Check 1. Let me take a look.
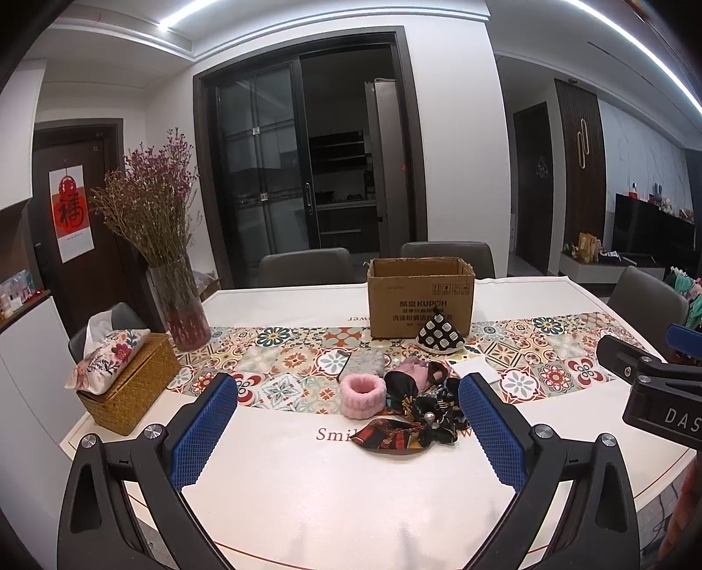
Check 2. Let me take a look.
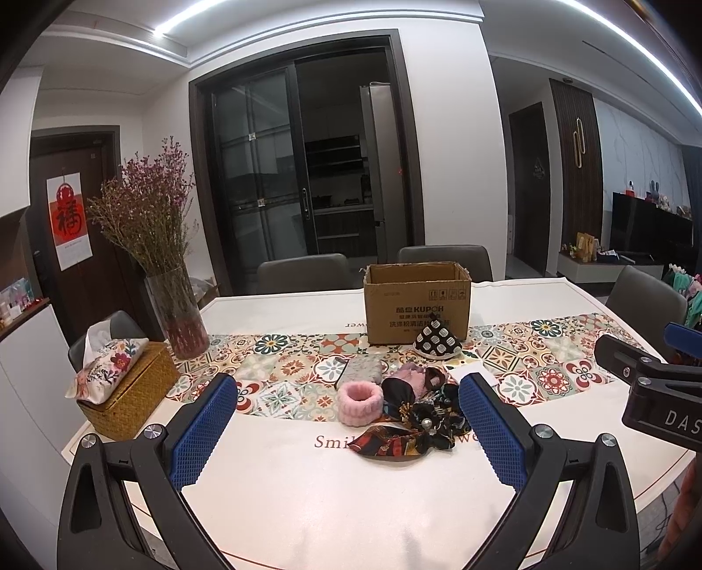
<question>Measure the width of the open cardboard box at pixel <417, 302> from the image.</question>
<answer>228 mm</answer>
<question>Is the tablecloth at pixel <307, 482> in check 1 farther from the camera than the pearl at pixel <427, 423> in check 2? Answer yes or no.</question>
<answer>no</answer>
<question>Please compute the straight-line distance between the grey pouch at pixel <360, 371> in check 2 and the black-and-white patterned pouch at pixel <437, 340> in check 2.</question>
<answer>169 mm</answer>
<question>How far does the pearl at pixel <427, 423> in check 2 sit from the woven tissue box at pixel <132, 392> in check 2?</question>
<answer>558 mm</answer>
